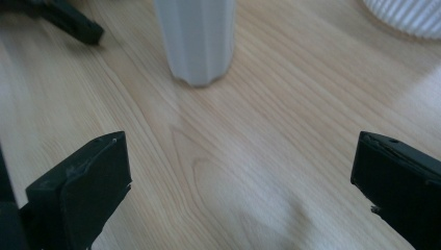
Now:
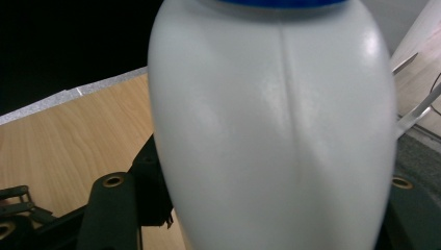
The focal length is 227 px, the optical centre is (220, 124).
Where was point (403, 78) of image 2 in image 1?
out of view
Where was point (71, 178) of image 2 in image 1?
out of view
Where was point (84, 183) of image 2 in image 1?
out of view
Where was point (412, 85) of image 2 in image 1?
out of view
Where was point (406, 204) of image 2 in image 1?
out of view
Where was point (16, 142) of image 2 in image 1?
out of view
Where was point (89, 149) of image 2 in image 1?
out of view
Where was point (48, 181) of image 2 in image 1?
out of view
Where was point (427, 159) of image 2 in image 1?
out of view
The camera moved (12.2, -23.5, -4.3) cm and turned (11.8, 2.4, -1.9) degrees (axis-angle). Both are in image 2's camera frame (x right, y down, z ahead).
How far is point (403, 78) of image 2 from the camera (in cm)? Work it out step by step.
In image 1: out of view, so can't triangulate
Depth ≈ 158.3 cm
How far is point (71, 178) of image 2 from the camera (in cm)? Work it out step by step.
In image 1: out of view, so can't triangulate
Depth ≈ 36.2 cm
